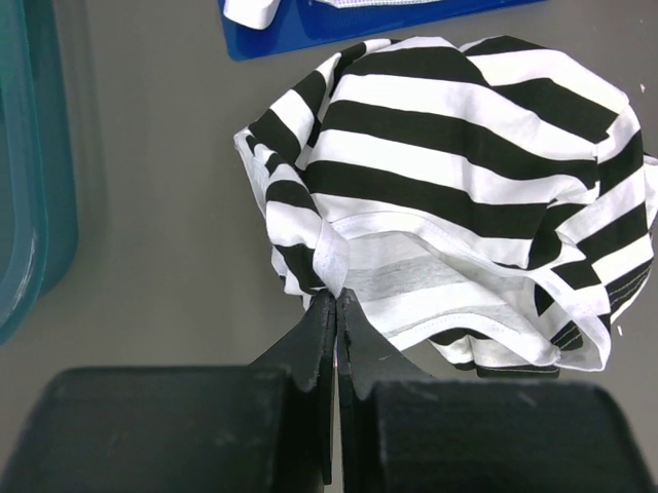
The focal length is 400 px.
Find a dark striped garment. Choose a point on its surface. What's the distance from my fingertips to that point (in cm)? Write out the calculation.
Where the fingertips would meet: at (336, 299), depth ~ 14.9 cm
Dark striped garment: at (469, 185), depth ~ 21.9 cm
Ahead = object depth - fingertip depth = 21.9 - 14.9 = 7.0 cm
Right of the fingertips ~ 7.3 cm
Down from the fingertips ~ -5.3 cm
Straight-line distance = sqrt(ahead**2 + right**2 + down**2) = sqrt(7.0**2 + 7.3**2 + (-5.3)**2) = 11.4 cm
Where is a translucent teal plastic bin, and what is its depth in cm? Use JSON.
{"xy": [37, 192], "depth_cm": 21.1}
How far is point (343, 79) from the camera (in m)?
0.238
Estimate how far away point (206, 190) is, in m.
0.296
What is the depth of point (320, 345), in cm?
9.1
